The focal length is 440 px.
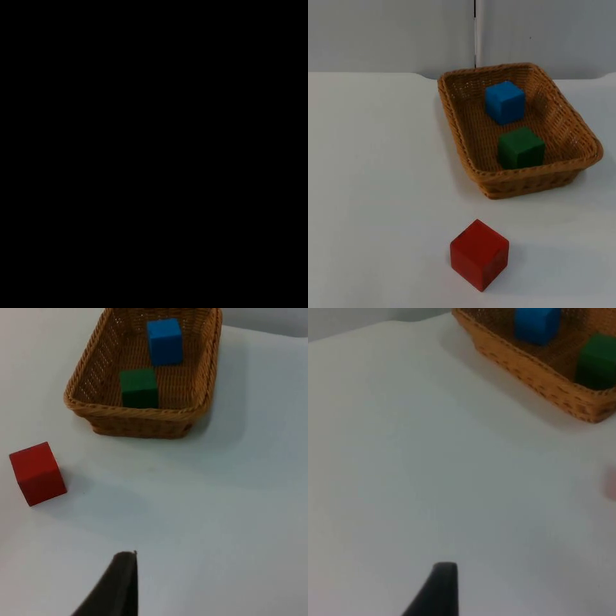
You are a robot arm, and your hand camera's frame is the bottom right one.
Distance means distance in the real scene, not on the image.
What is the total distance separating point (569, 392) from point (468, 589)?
0.256m

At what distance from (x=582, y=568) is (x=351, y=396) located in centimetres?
38.6

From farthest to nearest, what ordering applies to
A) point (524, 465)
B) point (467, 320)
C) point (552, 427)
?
point (467, 320) > point (552, 427) > point (524, 465)

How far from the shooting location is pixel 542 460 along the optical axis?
520mm

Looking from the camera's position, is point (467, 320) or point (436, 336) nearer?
point (467, 320)

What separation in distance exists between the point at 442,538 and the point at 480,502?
0.198 feet

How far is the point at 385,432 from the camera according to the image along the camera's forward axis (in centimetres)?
56.8

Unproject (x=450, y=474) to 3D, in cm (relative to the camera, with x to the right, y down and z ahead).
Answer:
(-1.4, 1.5, 51.4)

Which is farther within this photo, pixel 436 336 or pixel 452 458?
pixel 436 336

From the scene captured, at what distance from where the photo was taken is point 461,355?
668 mm

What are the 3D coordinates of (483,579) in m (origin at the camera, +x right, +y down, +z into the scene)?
(0.021, 0.114, 0.424)

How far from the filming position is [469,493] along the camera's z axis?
49.4 centimetres

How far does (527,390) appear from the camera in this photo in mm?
606

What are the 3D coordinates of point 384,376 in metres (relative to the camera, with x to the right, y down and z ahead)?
(-0.114, -0.124, 0.644)

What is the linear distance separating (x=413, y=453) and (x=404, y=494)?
64mm

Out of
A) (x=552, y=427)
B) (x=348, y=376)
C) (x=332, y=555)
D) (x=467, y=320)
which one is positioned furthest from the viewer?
(x=348, y=376)

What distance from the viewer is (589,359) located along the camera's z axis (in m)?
0.553

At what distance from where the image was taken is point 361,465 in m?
0.533

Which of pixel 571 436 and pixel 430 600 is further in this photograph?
pixel 571 436

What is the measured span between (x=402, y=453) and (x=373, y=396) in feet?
0.395

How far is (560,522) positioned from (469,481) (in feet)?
0.377

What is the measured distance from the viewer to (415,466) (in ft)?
1.728

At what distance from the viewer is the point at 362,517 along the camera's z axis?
481mm
